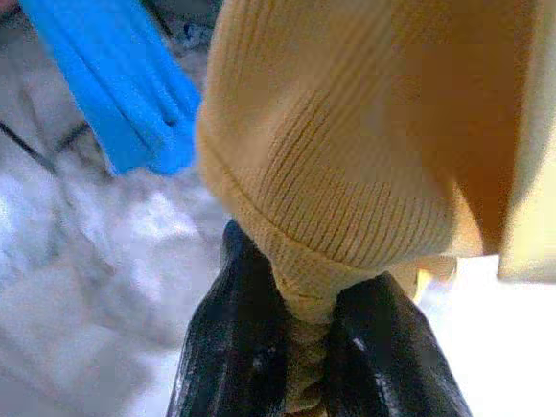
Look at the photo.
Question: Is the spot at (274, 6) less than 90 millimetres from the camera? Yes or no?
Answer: yes

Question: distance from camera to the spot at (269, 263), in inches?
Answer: 2.6 inches

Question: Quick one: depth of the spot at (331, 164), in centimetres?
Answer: 5.7 centimetres

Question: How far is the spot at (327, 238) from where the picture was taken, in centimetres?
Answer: 5.8 centimetres

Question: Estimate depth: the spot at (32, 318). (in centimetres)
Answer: 86.8 centimetres

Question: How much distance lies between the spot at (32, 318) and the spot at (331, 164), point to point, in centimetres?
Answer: 102.1 centimetres

